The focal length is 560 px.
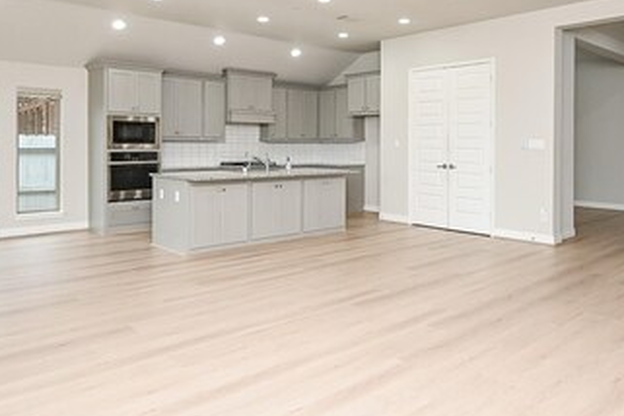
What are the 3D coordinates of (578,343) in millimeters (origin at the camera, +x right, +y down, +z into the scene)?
(1680, 838, 3540)

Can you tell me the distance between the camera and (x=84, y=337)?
3761 millimetres

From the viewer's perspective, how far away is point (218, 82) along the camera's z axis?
9.29m

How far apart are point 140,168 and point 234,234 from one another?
2.52 metres

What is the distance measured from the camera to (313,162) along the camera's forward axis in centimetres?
1087

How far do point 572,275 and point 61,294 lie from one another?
4.57 meters

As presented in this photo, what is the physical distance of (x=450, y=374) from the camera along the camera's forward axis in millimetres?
3104

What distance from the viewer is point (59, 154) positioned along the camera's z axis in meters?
8.13

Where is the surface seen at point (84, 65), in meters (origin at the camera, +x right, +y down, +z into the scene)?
(-3.27, -2.08, 8.08)

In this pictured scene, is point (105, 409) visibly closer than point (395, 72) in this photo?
Yes

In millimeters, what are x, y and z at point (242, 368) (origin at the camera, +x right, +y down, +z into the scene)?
(-382, 881, 3231)

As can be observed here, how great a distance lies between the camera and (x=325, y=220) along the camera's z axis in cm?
767

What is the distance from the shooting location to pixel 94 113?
321 inches

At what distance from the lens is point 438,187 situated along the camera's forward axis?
26.1ft

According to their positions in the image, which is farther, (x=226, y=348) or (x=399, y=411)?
(x=226, y=348)

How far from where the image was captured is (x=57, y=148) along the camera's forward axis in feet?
26.7

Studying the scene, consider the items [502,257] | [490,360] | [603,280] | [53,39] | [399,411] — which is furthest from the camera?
[53,39]

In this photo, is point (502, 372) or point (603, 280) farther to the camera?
point (603, 280)

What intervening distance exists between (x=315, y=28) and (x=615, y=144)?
6.02m

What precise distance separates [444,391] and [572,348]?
107 cm

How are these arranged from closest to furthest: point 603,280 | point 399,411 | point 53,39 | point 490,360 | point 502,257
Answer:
1. point 399,411
2. point 490,360
3. point 603,280
4. point 502,257
5. point 53,39

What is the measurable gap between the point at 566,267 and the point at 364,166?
5030 mm

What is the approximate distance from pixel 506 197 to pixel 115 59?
5825 mm
